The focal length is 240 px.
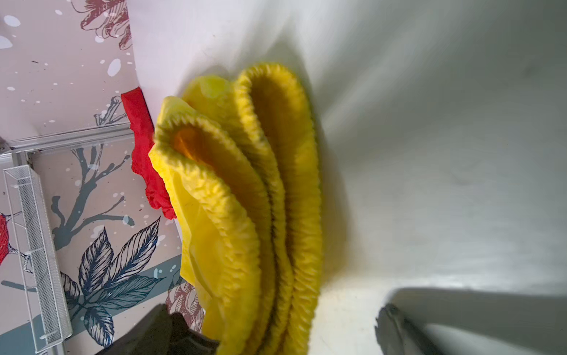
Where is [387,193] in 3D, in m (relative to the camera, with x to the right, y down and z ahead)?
(0.036, 0.005, 0.086)

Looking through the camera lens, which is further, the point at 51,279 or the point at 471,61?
the point at 51,279

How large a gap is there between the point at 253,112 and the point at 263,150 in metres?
0.016

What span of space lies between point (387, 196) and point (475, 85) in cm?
3.9

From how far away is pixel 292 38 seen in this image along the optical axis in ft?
0.343

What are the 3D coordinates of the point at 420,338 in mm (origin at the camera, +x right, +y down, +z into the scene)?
(41, 46, 76)

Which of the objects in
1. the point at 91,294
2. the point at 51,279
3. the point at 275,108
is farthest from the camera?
the point at 91,294

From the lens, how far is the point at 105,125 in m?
0.823

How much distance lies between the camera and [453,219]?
0.232 ft

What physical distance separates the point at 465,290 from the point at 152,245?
900mm

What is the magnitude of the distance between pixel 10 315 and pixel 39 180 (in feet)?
1.116

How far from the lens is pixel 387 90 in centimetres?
7.6

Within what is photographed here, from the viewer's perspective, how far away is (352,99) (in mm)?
88

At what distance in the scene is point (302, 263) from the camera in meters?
0.113

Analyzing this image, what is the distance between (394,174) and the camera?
0.082 metres

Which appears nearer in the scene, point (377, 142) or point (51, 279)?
point (377, 142)

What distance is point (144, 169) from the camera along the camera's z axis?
27.59 inches

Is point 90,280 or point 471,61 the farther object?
point 90,280

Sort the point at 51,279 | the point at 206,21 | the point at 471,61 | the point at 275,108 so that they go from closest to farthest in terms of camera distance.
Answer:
the point at 471,61
the point at 275,108
the point at 206,21
the point at 51,279

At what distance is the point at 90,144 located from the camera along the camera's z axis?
0.815 metres

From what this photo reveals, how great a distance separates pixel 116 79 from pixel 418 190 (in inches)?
32.92

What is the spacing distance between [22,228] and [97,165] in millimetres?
251

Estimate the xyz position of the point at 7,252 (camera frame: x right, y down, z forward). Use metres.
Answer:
(-0.770, 0.195, 0.651)
